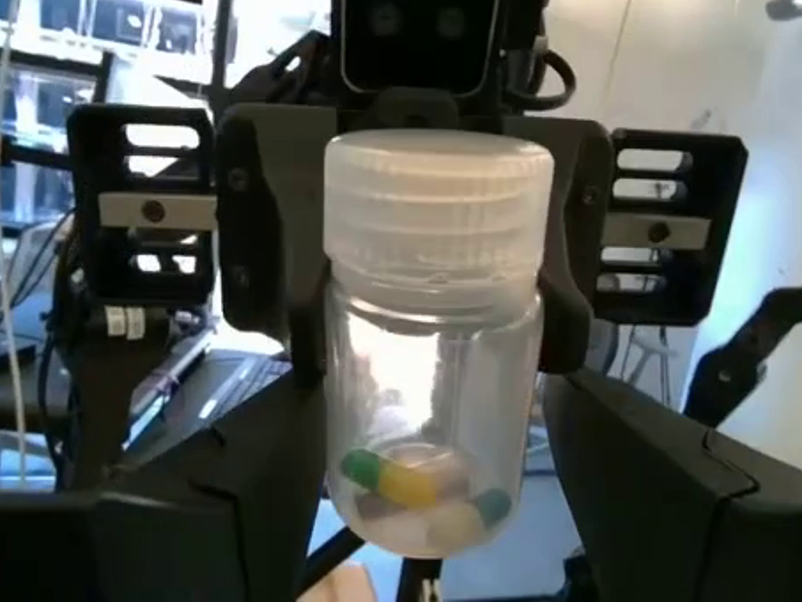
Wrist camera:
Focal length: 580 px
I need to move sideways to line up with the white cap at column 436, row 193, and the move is 0.3 cm left.
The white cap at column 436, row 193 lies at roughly 7.9 cm from the camera.
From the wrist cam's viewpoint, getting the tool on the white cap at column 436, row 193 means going up.
